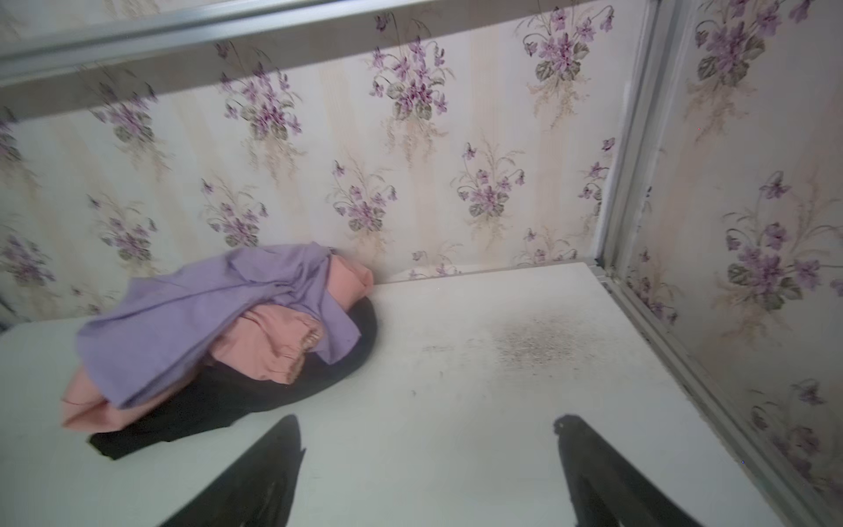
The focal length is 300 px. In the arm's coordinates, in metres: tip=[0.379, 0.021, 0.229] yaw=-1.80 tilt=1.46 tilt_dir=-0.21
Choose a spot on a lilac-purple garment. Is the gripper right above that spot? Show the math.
Lilac-purple garment: at (142, 344)
Going straight down, the gripper lands: below the image
Offset right in the image ≈ -0.346 m
Offset up in the image ≈ 0.187 m
Image right, in the arm's axes = (cos(yaw), sin(yaw)) = (cos(-1.80), sin(-1.80)) = (-0.227, -0.974)
Image up, in the arm's axes = (-sin(yaw), cos(yaw)) = (0.974, -0.227)
Move = offset right × image right + offset up × image up = -0.346 × (-0.227, -0.974) + 0.187 × (0.974, -0.227) = (0.261, 0.295) m
New position = tip + move = (0.379, 0.021) + (0.261, 0.295) = (0.640, 0.316) m
Distance to move = √(0.261² + 0.295²) = 0.394 m
Lined up (within 0.02 m)? 0.394 ≥ 0.02, so no
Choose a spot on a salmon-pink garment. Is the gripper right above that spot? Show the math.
Salmon-pink garment: at (264, 343)
Going straight down, the gripper lands: below the image
Offset right in the image ≈ -0.218 m
Offset up in the image ≈ 0.203 m
Image right, in the arm's axes = (cos(yaw), sin(yaw)) = (cos(-1.80), sin(-1.80)) = (-0.227, -0.974)
Image up, in the arm's axes = (-sin(yaw), cos(yaw)) = (0.974, -0.227)
Move = offset right × image right + offset up × image up = -0.218 × (-0.227, -0.974) + 0.203 × (0.974, -0.227) = (0.247, 0.166) m
New position = tip + move = (0.379, 0.021) + (0.247, 0.166) = (0.626, 0.187) m
Distance to move = √(0.247² + 0.166²) = 0.298 m
Lined up (within 0.02 m)? 0.298 ≥ 0.02, so no
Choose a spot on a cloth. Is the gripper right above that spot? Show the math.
Cloth: at (221, 396)
Going straight down, the gripper lands: below the image
Offset right in the image ≈ -0.278 m
Offset up in the image ≈ 0.169 m
Image right, in the arm's axes = (cos(yaw), sin(yaw)) = (cos(-1.80), sin(-1.80)) = (-0.227, -0.974)
Image up, in the arm's axes = (-sin(yaw), cos(yaw)) = (0.974, -0.227)
Move = offset right × image right + offset up × image up = -0.278 × (-0.227, -0.974) + 0.169 × (0.974, -0.227) = (0.228, 0.232) m
New position = tip + move = (0.379, 0.021) + (0.228, 0.232) = (0.607, 0.253) m
Distance to move = √(0.228² + 0.232²) = 0.325 m
Lined up (within 0.02 m)? 0.325 ≥ 0.02, so no
